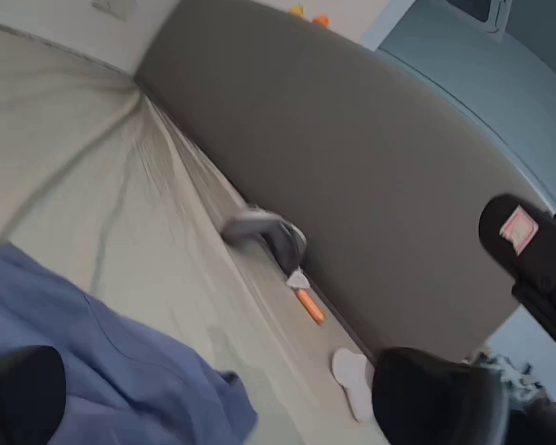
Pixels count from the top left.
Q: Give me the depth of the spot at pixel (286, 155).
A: about 24.2 in
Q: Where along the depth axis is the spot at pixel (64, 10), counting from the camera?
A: about 22.5 in
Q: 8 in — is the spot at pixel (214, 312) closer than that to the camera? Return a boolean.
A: false
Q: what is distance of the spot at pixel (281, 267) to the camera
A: about 22.3 in
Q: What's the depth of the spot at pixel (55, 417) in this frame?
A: about 2.0 in
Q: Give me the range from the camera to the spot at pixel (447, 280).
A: about 18.0 in
